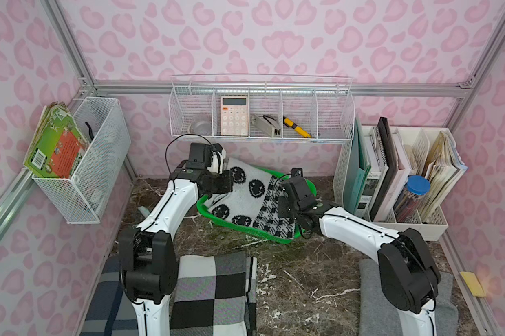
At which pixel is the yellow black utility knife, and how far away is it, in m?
(301, 131), 0.992 m
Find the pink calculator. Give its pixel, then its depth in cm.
(234, 108), 96.4 cm
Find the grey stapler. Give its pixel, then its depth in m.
(272, 128), 0.913 m
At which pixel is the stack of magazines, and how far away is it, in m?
(444, 165), 0.888 m
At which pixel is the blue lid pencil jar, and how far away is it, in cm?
(406, 209), 98.1 cm
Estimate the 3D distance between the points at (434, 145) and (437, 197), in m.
0.186
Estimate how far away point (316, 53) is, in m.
0.908
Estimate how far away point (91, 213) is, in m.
0.791
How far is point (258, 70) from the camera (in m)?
0.952
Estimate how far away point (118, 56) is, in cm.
90.8
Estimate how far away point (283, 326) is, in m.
0.857
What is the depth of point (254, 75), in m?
0.961
